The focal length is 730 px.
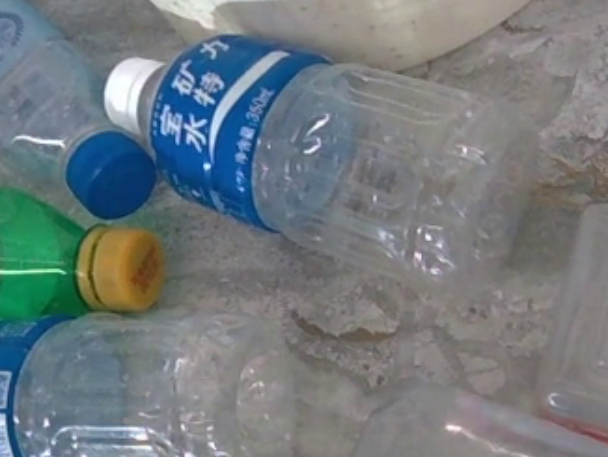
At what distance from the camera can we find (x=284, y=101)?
9.05 inches

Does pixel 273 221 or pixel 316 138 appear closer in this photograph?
pixel 316 138

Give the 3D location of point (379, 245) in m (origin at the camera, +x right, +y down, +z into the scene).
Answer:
(0.022, 0.005, 0.214)

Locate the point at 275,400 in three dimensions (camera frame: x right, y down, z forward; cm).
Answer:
(-0.9, 5.5, 23.1)

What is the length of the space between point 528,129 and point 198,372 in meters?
0.118

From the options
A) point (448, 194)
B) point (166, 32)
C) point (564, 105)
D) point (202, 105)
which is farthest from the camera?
point (166, 32)

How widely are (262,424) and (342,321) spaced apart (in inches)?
2.15

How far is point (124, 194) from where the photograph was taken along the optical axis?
28.5 centimetres

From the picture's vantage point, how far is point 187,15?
11.32 inches

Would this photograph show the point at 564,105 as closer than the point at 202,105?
No

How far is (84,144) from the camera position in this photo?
0.280m

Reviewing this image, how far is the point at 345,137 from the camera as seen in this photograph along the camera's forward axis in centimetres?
21.6

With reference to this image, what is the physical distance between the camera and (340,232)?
0.222m

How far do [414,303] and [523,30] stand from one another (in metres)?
0.115

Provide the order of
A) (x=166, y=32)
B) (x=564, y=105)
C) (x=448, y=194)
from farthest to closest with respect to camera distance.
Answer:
(x=166, y=32) → (x=564, y=105) → (x=448, y=194)

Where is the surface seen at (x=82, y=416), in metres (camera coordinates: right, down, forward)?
(-0.065, 0.055, 0.210)

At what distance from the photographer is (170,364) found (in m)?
0.205

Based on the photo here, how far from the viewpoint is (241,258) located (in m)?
0.285

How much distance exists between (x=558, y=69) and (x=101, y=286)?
0.183 metres

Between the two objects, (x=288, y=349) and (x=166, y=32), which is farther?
(x=166, y=32)

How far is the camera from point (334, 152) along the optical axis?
0.712ft

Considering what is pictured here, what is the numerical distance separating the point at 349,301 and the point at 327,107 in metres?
0.074

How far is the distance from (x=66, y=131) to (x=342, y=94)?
0.394 feet
